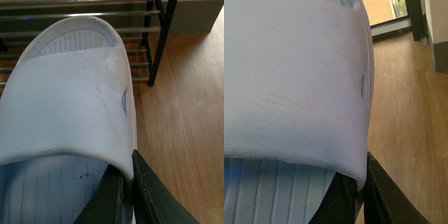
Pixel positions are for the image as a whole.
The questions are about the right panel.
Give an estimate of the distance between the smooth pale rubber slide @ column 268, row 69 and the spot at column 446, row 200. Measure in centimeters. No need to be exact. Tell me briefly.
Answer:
roughly 59 cm
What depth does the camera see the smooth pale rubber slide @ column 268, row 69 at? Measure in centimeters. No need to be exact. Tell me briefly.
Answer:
Looks like 8 cm.
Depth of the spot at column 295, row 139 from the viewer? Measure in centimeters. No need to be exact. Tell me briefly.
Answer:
I'd estimate 7 cm.
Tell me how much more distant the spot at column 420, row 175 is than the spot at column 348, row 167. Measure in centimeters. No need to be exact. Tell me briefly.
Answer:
Approximately 53 cm.
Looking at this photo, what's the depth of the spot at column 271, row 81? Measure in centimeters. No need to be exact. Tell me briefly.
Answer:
It's roughly 8 cm from the lens.
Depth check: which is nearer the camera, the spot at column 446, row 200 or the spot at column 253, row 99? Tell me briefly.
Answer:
Closer: the spot at column 253, row 99
